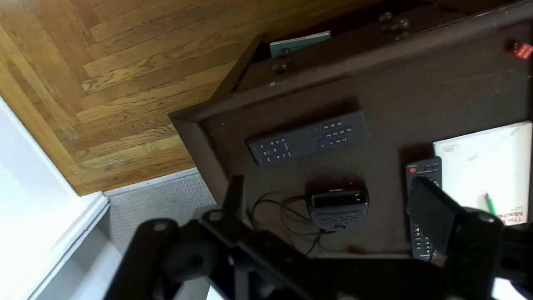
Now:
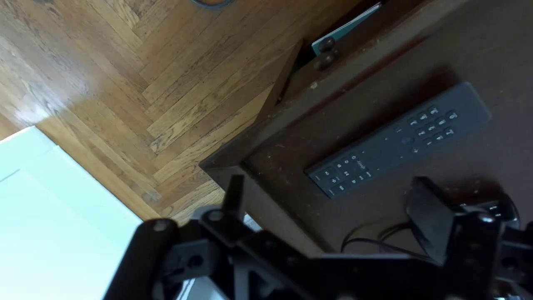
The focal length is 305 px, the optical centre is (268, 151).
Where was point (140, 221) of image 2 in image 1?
[46, 156]
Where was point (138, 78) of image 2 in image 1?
[90, 11]
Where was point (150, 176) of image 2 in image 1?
[73, 113]
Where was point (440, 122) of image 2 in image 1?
[341, 131]
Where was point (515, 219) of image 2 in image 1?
[366, 204]
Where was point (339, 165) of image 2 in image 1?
[271, 143]
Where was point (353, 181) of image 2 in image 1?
[277, 156]
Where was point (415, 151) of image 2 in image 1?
[322, 146]
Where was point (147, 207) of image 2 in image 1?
[58, 144]
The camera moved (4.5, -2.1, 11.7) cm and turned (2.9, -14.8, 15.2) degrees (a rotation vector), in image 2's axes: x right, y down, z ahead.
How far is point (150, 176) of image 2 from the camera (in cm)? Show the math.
Match in image 1: (73, 113)
Lens distortion: small
Corrected for the turn = (73, 113) rotated by (-2.9, 14.8, -15.2) degrees = (169, 169)
Shift in x = 169 − 150 = 19 px
Pixels from centre = 169 − 268 = -99 px
Depth = (focal length × move right − pixels from centre × move ahead) ÷ shift = (305 × 4.5 − (-99) × 11.7) ÷ 19 = (1372.5 − (-1158.3)) ÷ 19 = 2530.8 ÷ 19 = 133.2 cm
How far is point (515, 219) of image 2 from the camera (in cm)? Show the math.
Match in image 1: (366, 204)
Lens distortion: small
Corrected for the turn = (366, 204) rotated by (-2.9, 14.8, -15.2) degrees = (479, 185)
Shift in x = 479 − 515 = -36 px
Pixels from centre = 479 − 268 = 211 px
Depth = (focal length × move right − pixels from centre × move ahead) ÷ shift = (305 × 4.5 − 211 × 11.7) ÷ (-36) = (1372.5 − 2468.7) ÷ (-36) = -1096.2 ÷ (-36) = 30.5 cm
